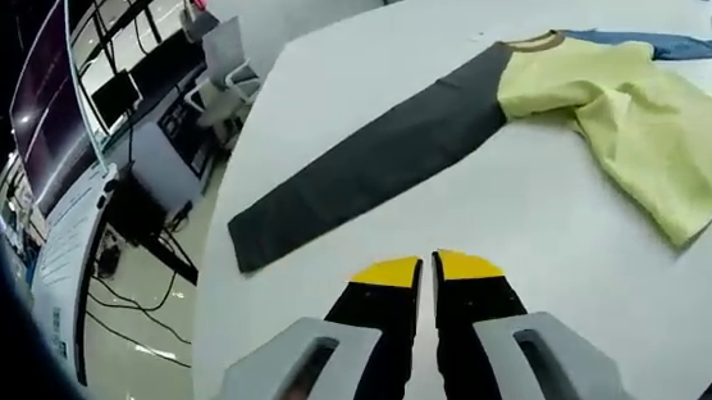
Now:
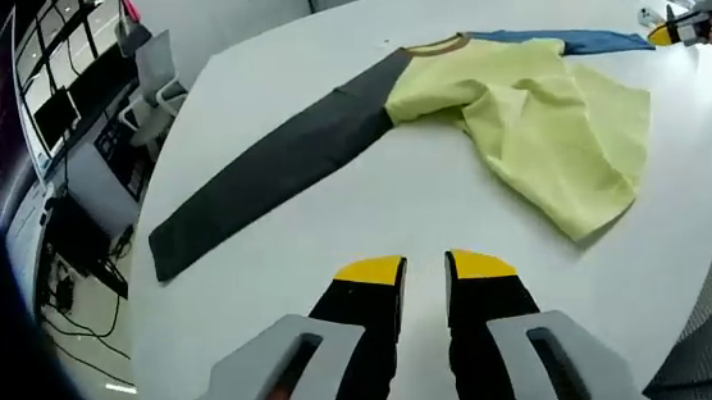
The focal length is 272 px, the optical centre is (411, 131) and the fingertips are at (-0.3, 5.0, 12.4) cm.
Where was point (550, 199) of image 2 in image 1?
[658, 205]
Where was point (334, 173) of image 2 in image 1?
[451, 167]
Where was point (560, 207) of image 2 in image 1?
[666, 213]
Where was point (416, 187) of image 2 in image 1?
[537, 187]
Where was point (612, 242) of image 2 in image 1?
[702, 249]
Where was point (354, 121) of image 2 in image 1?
[465, 114]
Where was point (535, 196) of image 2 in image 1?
[647, 201]
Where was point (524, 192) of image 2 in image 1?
[637, 197]
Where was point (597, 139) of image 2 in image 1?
[690, 147]
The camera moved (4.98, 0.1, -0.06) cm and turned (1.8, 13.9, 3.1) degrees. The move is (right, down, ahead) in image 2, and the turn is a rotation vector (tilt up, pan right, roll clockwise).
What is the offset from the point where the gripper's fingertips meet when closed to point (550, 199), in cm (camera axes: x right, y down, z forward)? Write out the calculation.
Same point in image 1: (658, 205)
Lens distortion: too large to triangulate
Depth by eye: about 18.0 cm
Right of the camera: about 10.4 cm
Down from the camera: about 5.1 cm
From the fingertips = (right, down, depth) - fingertips = (10.4, 5.1, 18.0) - (-0.3, 5.0, 12.4) = (10.7, 0.1, 5.6) cm
Would the fingertips close on that exact spot? no
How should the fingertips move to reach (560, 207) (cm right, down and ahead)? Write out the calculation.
Same point in image 1: (666, 213)
Lens distortion: too large to triangulate
Depth by eye: about 17.4 cm
Right of the camera: about 11.1 cm
Down from the camera: about 5.6 cm
From the fingertips = (right, down, depth) - fingertips = (11.1, 5.6, 17.4) - (-0.3, 5.0, 12.4) = (11.4, 0.6, 5.0) cm
Would the fingertips close on that exact spot? no
